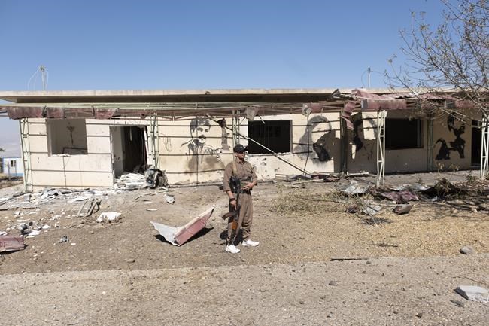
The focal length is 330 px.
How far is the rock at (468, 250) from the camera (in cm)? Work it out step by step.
Endpoints: (458, 251), (475, 251)
Real size ~ 26.1 cm
Apparent size = 475 - 458 = 17 px
Distance from the camera = focal length * real size / apparent size = 330 * 26.1 / 17 = 506.6 cm
